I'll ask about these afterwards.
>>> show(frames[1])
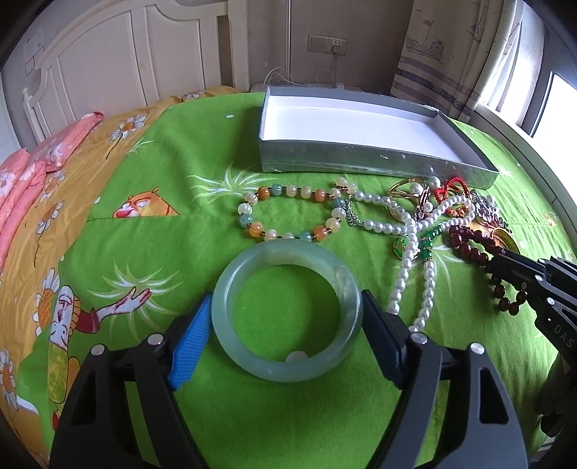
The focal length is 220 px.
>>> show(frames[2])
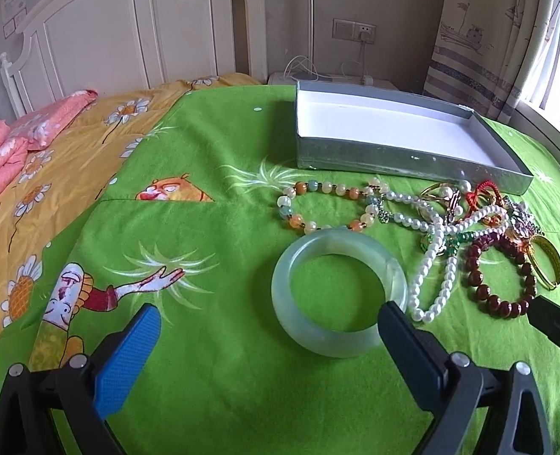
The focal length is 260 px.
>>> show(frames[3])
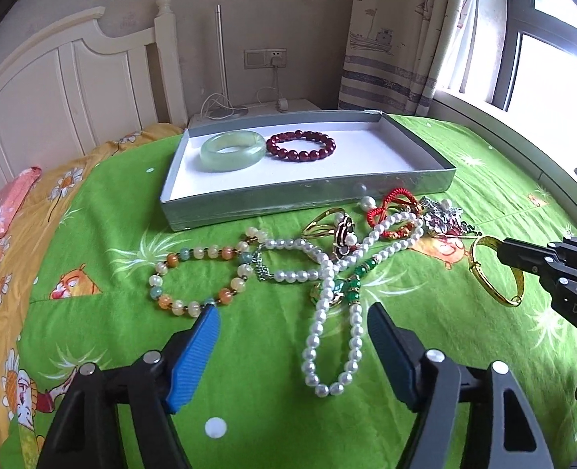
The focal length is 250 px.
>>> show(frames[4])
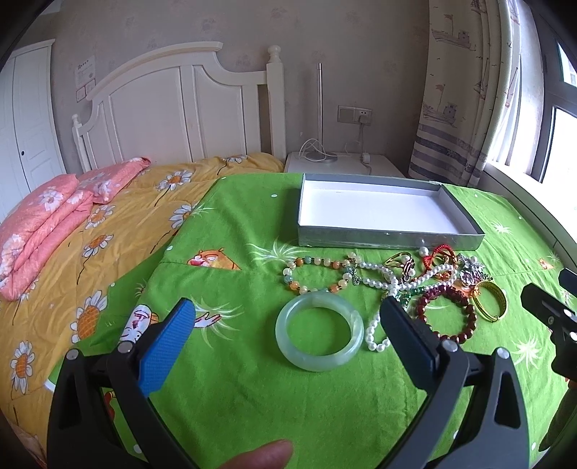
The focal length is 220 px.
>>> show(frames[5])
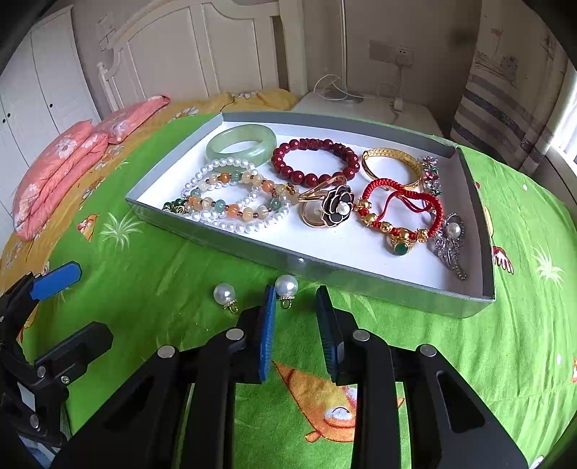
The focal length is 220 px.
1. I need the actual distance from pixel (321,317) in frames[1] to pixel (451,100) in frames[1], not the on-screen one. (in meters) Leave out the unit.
0.871
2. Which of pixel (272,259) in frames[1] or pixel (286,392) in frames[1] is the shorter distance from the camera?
pixel (286,392) in frames[1]
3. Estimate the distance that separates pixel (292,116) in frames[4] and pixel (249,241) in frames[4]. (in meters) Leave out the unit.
0.925
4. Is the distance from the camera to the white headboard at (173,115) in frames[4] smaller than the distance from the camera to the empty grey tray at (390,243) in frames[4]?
No
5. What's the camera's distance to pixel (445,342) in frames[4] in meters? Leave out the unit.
0.062
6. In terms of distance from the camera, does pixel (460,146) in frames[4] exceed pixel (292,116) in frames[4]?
No
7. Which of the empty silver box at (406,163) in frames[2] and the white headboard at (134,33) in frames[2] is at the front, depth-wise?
empty silver box
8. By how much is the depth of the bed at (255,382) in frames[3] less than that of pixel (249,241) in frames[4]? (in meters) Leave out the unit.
0.180
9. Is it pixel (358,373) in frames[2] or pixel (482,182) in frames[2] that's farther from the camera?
pixel (482,182) in frames[2]
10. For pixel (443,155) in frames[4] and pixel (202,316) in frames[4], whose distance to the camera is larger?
pixel (443,155) in frames[4]
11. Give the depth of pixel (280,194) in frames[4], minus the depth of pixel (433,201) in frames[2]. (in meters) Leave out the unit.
0.198
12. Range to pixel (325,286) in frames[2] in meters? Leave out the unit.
0.155
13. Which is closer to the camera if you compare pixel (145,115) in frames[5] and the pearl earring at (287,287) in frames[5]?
pearl earring at (287,287) in frames[5]
